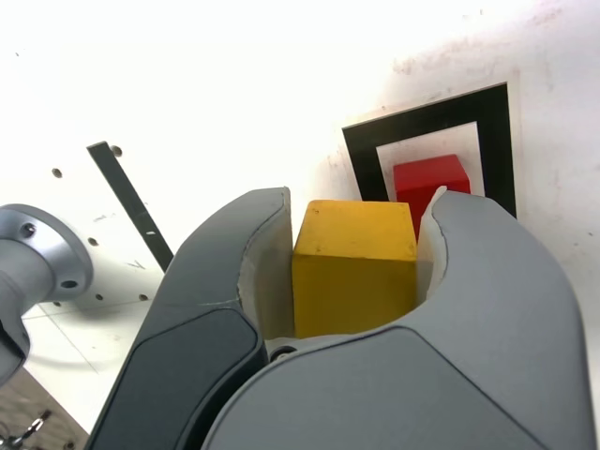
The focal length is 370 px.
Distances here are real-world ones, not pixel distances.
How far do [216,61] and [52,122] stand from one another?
0.143 meters

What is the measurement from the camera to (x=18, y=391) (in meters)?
1.884

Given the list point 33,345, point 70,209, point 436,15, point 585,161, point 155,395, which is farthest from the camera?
point 33,345

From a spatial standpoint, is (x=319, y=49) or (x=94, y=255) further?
(x=94, y=255)

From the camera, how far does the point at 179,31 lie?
0.224 meters

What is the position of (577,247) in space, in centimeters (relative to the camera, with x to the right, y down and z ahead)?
(19.2, 1.5, 24.8)

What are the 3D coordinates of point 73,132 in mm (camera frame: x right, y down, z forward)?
(-169, -70, 274)

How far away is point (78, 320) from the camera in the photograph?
1.287ft

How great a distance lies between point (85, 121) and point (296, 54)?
0.165 m

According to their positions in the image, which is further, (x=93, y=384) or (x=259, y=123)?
(x=93, y=384)

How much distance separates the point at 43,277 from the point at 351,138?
0.289 meters

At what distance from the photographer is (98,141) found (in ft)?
0.900

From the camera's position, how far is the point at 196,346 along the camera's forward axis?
0.223ft

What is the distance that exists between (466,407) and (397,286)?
6.1 centimetres

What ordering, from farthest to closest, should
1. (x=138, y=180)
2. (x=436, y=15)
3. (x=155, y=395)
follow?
(x=138, y=180) → (x=436, y=15) → (x=155, y=395)

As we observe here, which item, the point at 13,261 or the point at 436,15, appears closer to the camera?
the point at 436,15

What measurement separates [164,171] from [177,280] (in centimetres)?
21.4

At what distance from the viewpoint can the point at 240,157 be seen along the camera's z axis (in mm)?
260

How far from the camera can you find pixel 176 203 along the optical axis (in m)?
0.291

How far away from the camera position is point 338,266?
0.368 feet

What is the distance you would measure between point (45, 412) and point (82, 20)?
2.380 meters

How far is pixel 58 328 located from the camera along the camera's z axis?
40.7cm

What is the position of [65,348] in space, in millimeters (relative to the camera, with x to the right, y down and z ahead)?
(-272, 144, 424)
